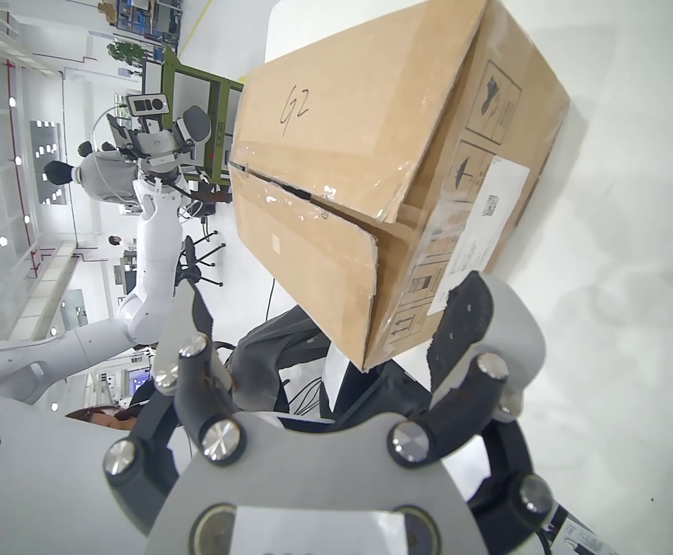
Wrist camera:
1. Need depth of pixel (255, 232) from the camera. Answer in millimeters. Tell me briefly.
From the viewpoint of this photo, pixel (255, 232) is 318 mm away.
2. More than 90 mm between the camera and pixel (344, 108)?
Yes.
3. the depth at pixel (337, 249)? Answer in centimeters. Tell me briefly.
The range from the camera to pixel (337, 249) is 19 cm.
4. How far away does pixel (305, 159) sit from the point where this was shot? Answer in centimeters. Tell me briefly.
Looking through the camera, pixel (305, 159) is about 20 cm away.
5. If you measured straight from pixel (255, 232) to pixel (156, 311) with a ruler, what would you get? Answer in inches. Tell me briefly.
The distance separating pixel (255, 232) and pixel (156, 311) is roughly 17 in.
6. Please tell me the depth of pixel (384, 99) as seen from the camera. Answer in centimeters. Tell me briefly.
Pixel (384, 99) sits 15 cm from the camera.
